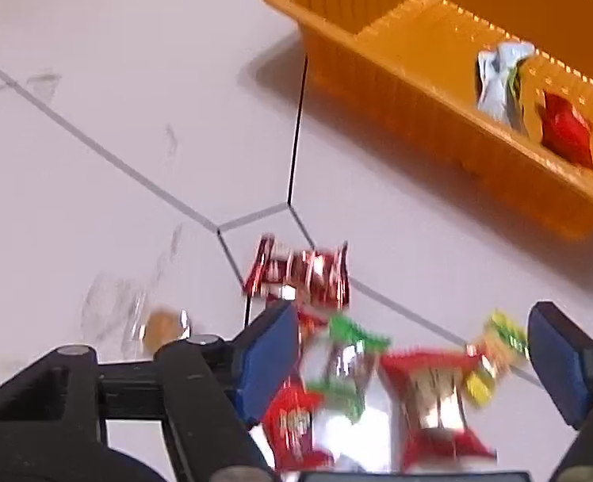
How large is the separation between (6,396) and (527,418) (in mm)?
262

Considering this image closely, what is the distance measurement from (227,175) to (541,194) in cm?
18.7

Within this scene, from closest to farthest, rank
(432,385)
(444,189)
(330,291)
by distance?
(432,385)
(330,291)
(444,189)

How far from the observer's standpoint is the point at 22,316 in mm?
296

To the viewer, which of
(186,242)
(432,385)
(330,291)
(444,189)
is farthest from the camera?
(444,189)

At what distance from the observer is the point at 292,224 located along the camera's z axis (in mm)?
339

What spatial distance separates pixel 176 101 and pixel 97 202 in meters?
0.09

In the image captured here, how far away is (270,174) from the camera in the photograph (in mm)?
357

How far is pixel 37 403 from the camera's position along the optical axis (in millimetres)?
89

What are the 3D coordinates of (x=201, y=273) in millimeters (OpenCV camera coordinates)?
(-52, 18, 318)

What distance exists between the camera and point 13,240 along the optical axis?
1.051ft

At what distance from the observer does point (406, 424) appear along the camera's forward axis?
27.8 centimetres

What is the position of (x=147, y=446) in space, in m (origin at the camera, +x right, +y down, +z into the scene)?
(-0.074, 0.098, 0.265)

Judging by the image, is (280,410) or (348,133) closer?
(280,410)

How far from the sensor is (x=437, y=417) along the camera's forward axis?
245mm

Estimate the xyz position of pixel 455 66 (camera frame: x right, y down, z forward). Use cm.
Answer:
(11.8, -13.1, 42.1)

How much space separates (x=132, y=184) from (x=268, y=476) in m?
0.30

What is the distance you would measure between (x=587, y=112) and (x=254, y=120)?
250 millimetres

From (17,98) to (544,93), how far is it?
0.39m

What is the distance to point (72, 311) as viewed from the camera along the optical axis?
30.0cm

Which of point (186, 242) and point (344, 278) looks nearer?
point (344, 278)

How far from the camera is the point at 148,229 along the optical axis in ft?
1.08

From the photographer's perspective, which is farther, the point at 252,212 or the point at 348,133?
the point at 348,133
